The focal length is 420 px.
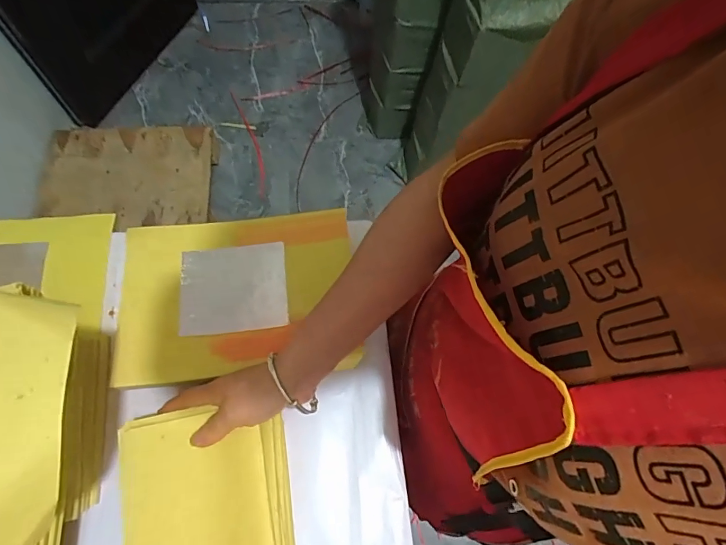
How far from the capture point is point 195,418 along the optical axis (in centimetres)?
37.6

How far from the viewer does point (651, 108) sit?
0.169 metres

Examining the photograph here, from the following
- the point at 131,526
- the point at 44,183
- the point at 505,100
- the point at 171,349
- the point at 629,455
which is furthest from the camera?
the point at 44,183

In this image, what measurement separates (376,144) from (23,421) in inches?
64.72

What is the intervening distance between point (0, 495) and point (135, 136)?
5.079ft

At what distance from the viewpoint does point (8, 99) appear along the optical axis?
1.524m

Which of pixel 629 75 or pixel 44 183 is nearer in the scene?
pixel 629 75

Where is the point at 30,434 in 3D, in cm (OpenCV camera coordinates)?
(-17.6, 8.6, 22.3)

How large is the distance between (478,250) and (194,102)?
1823 mm

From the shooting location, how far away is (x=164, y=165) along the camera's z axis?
4.675 ft

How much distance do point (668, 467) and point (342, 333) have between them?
230 mm

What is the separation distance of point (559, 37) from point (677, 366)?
0.176 metres

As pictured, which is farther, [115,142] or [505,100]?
[115,142]

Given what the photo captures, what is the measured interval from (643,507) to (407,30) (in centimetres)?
137.5

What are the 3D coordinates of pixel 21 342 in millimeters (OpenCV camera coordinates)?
(-186, 38, 229)

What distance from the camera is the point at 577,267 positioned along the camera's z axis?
0.639 feet

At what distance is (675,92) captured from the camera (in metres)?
0.162

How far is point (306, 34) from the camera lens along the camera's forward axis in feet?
6.757

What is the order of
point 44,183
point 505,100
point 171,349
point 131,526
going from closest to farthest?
point 505,100 → point 131,526 → point 171,349 → point 44,183

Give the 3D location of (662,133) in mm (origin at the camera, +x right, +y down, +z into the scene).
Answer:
(117, -54, 165)

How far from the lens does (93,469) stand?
1.314 feet

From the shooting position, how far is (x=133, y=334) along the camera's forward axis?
15.38 inches

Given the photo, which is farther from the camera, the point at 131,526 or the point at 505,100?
the point at 131,526
